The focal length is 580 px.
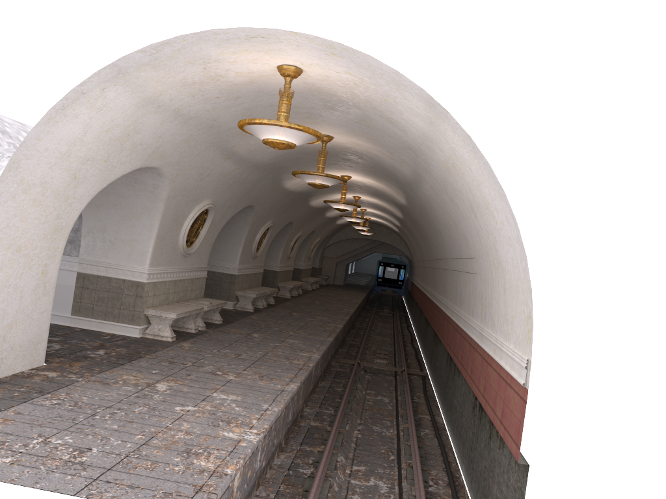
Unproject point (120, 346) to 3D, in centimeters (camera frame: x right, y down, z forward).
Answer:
(-337, 154, 916)

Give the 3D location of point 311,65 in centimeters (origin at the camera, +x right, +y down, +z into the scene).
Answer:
(-24, -207, 647)

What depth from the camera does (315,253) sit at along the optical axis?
3402cm

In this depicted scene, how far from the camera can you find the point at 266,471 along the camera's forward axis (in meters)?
7.49

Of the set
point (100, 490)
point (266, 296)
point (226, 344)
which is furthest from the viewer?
point (266, 296)

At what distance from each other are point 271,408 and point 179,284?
18.3ft

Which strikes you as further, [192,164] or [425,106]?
[192,164]

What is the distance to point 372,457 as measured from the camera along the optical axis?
9.05m

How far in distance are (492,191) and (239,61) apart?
317 centimetres

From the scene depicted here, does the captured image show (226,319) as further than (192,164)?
Yes

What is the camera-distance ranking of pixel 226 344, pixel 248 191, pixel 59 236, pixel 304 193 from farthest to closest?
pixel 304 193
pixel 248 191
pixel 226 344
pixel 59 236

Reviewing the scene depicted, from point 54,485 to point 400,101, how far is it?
485 centimetres

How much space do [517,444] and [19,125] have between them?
11977mm

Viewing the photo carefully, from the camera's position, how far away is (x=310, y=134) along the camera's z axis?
254 inches

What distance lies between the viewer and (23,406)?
5.74 meters

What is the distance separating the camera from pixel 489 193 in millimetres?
5938

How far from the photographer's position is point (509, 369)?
6004 millimetres

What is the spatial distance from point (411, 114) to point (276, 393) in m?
3.96

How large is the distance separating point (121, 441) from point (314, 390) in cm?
719

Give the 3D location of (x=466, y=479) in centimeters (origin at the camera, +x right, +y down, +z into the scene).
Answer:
(190, 328, 821)

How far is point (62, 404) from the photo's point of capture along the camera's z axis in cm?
597

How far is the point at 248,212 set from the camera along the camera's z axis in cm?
1536
